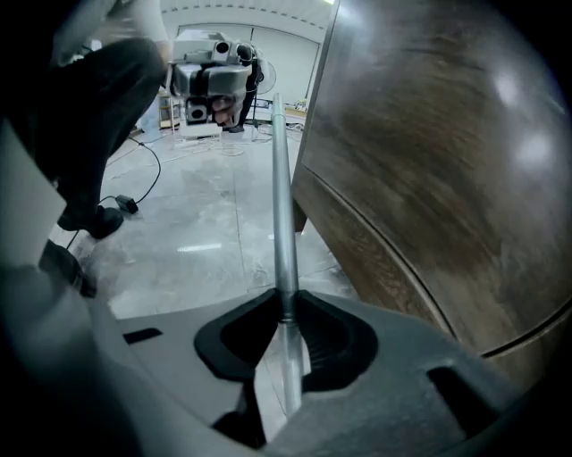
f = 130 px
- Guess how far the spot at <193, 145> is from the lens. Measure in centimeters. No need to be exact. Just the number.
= 97
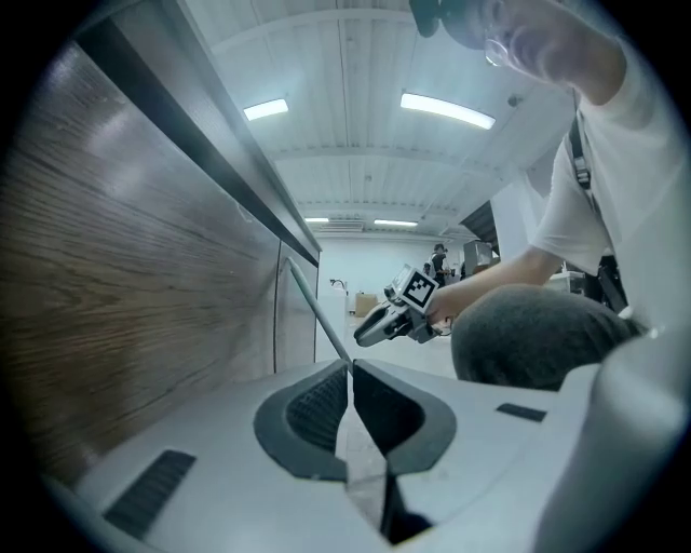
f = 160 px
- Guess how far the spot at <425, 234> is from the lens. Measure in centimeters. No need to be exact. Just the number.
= 490
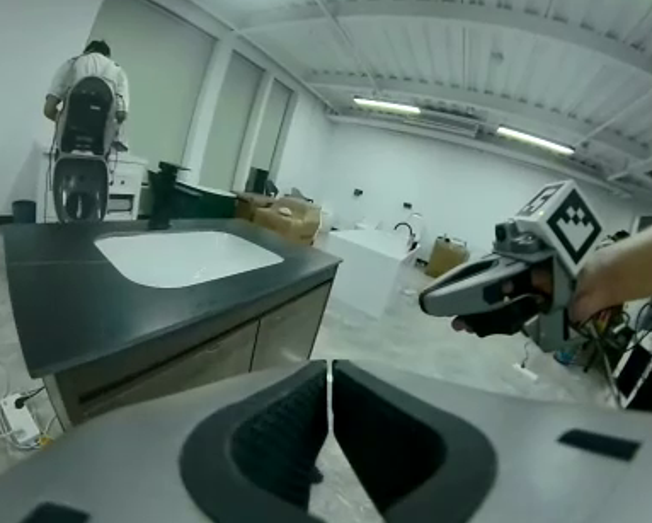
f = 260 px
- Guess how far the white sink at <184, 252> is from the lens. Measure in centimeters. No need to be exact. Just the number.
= 65
